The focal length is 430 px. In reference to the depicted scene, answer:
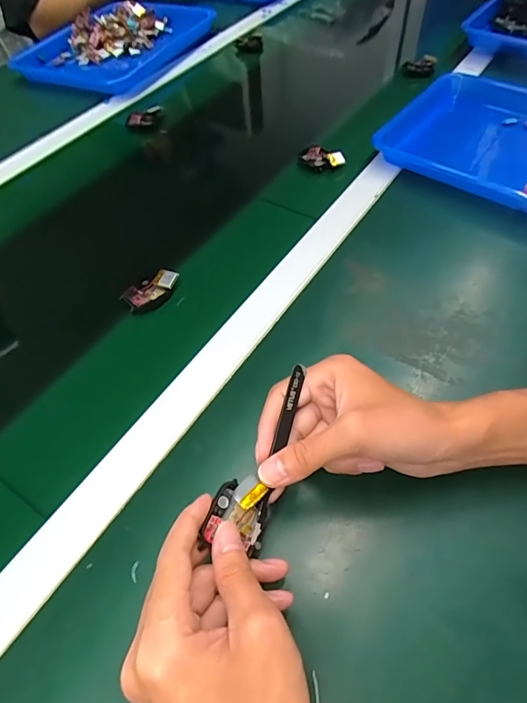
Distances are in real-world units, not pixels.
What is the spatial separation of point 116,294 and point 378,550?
1457mm

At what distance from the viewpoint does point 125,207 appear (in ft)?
4.711

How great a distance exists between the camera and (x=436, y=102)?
62.2cm

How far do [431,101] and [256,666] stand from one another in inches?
27.44

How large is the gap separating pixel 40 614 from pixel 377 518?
237mm

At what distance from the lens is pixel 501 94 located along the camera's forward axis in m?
0.625

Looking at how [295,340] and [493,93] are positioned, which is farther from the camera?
[493,93]

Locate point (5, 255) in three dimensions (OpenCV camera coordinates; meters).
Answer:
(-0.800, -0.295, 1.376)

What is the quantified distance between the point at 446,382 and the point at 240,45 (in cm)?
76.8

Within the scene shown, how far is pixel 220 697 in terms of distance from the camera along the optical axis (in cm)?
18.1

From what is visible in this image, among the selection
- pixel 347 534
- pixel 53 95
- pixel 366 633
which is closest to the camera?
pixel 366 633

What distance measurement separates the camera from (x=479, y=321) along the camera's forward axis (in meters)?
0.409

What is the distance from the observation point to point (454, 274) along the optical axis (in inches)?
17.52

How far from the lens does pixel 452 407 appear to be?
0.911 feet

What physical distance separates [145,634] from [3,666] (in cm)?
15.0

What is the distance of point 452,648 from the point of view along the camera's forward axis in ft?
0.838

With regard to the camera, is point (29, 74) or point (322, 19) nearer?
point (29, 74)

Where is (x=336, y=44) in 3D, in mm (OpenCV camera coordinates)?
(208, -863, 1255)

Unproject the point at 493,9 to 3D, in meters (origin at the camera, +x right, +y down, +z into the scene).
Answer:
(0.411, -0.608, 0.788)

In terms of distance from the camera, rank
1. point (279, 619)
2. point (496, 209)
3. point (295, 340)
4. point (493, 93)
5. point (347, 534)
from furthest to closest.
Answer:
point (493, 93) → point (496, 209) → point (295, 340) → point (347, 534) → point (279, 619)

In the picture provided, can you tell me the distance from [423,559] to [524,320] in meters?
0.255

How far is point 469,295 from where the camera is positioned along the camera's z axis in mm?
425

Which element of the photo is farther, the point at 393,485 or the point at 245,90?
the point at 245,90
